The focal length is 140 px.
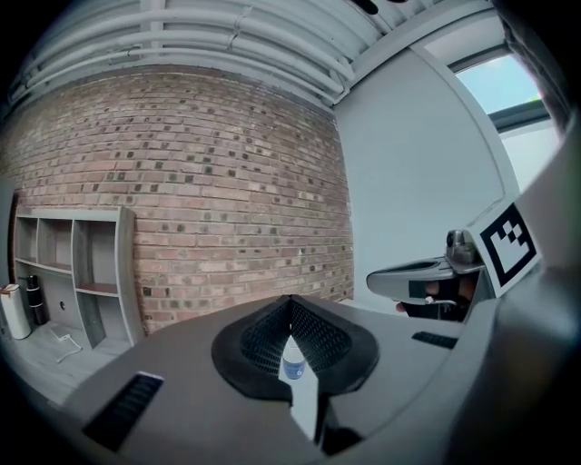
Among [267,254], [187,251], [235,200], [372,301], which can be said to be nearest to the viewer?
[187,251]

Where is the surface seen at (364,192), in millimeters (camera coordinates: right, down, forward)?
(599, -321, 1008)

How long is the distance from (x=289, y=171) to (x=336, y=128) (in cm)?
89.8

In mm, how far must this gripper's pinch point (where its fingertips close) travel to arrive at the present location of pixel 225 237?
588

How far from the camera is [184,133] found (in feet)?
1.71

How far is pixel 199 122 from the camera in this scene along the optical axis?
558 millimetres

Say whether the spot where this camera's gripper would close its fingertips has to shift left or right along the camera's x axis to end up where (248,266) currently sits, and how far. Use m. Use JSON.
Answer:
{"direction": "left", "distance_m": 0.215}

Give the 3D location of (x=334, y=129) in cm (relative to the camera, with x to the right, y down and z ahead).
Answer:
(44.1, -102.4, 115.1)

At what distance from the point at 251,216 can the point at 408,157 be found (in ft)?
3.67

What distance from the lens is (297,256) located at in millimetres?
794

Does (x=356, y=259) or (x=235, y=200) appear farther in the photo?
(x=356, y=259)

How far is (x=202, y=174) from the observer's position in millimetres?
572

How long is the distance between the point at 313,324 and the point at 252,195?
697 millimetres

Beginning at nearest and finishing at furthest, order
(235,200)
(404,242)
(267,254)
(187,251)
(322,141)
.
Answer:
1. (187,251)
2. (235,200)
3. (267,254)
4. (404,242)
5. (322,141)

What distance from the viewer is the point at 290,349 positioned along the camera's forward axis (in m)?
0.48

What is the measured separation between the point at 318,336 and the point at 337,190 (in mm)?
1098

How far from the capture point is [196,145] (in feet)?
1.82

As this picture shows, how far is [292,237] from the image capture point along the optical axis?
79.0 centimetres

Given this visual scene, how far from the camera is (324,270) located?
89.0 centimetres

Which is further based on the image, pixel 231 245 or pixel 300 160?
pixel 300 160

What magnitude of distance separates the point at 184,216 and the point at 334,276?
0.97m

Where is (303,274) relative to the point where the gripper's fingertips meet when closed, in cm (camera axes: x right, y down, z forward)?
(7.2, 20.7, 69.4)

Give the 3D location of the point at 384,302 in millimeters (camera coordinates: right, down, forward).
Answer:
(694, 527, 830)

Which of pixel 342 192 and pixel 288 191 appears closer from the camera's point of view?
pixel 288 191

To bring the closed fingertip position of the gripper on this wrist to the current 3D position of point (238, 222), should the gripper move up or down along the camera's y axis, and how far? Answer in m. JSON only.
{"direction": "up", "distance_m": 0.100}

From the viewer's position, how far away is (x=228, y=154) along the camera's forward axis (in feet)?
2.09

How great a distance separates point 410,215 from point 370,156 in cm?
57.0
